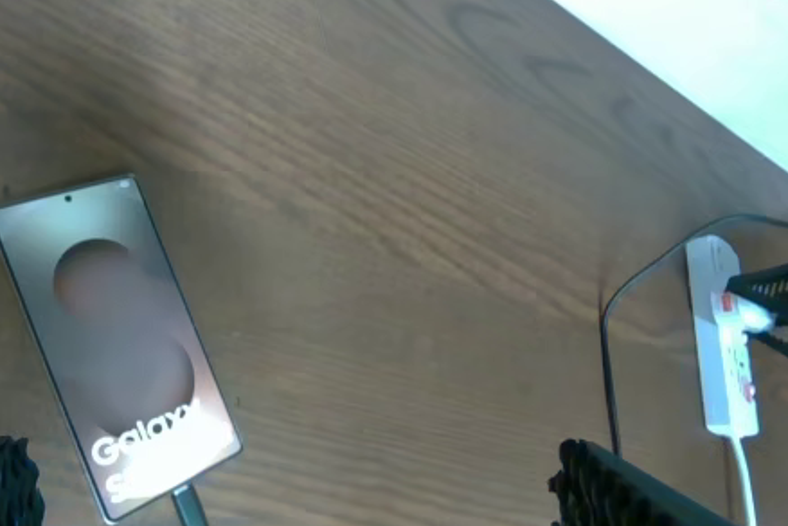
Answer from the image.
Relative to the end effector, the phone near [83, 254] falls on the left.
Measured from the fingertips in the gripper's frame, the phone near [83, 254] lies 11.4 cm left, 5.2 cm down and 19.5 cm forward.
